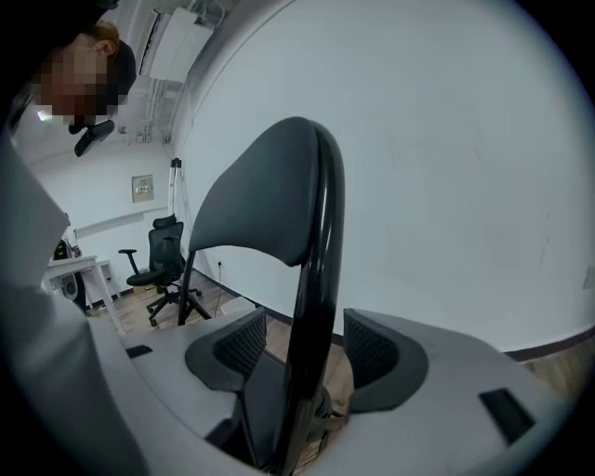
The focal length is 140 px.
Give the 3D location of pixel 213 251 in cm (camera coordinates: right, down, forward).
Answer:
(-89.9, 12.3, 132.3)

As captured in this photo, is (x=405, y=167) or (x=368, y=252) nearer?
(x=405, y=167)

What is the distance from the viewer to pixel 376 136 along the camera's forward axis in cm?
31.9

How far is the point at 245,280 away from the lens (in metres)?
1.015

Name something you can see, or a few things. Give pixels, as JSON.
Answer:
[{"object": "backrest", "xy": [259, 204]}, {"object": "white wall", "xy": [464, 167]}, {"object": "black frame tube", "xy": [316, 280]}]

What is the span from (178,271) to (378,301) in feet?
5.644

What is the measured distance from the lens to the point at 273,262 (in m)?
0.741

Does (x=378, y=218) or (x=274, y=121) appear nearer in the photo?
(x=378, y=218)

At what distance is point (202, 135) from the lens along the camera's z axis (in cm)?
101.0

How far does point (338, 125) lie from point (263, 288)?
0.938m

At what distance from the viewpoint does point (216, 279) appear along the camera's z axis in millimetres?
1556

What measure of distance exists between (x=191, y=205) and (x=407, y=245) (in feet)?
7.200

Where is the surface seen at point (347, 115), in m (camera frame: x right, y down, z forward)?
(0.147, -0.387, 0.344)

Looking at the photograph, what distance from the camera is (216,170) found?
931 millimetres

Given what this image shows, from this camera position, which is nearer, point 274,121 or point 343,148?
point 343,148

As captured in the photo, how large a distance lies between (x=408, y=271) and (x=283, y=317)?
78.2 cm

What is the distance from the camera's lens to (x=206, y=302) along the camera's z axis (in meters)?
1.249

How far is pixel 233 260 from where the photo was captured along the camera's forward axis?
1.055m
